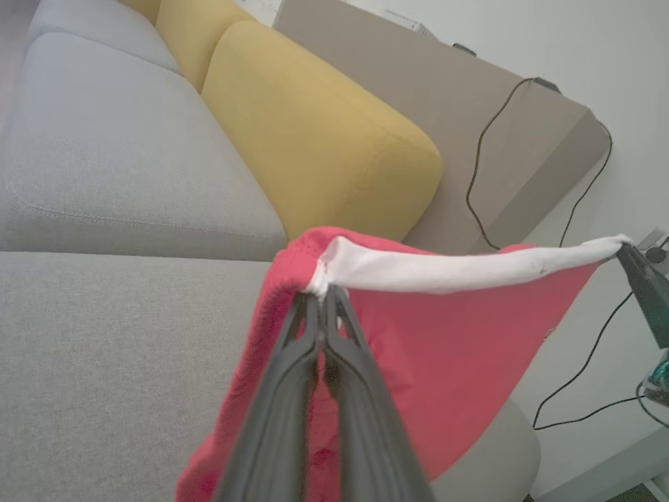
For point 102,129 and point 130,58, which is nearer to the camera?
point 102,129

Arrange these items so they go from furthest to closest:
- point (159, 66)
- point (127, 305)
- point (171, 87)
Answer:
1. point (159, 66)
2. point (171, 87)
3. point (127, 305)

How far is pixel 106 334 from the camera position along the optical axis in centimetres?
34.8

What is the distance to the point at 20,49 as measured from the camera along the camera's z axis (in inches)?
66.08

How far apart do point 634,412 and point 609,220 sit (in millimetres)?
433

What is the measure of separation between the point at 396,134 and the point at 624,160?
555 millimetres

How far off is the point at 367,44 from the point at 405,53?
194 mm

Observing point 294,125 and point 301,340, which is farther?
point 294,125

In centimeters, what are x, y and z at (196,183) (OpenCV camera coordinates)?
(-29.9, -14.7, 73.6)

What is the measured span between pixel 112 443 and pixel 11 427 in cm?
7.7

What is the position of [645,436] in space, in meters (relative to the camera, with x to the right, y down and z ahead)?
(0.638, 0.378, 0.674)

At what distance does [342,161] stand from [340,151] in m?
0.026

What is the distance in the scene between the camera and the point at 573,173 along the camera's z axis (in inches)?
33.37

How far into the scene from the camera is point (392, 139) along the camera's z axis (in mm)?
766

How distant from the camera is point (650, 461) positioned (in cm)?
58.6

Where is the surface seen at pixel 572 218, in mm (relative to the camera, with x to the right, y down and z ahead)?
(612, -83, 894)

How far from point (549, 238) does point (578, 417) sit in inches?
17.14

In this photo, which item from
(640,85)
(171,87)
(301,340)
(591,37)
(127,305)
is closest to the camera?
(301,340)

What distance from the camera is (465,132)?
3.017 feet

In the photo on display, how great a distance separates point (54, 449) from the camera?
0.813 ft

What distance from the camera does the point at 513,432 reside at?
1.957 ft

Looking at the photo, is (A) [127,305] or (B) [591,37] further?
(B) [591,37]

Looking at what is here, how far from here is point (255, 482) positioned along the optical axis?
51mm
